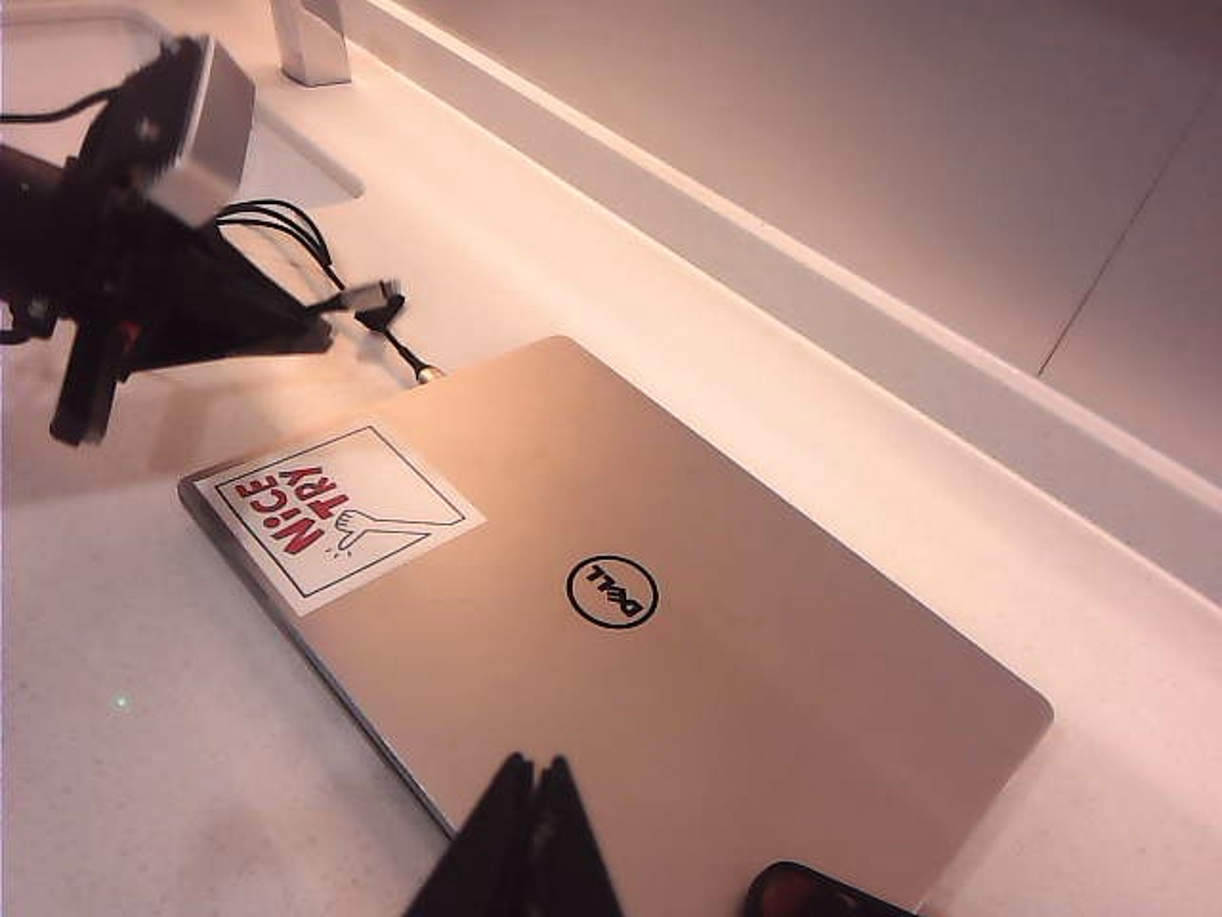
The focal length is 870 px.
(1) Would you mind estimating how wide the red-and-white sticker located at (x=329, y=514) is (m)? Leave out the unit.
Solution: 0.088
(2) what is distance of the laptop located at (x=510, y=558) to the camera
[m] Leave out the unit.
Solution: 0.380
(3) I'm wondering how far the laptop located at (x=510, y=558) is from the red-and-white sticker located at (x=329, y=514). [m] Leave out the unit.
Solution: 0.081
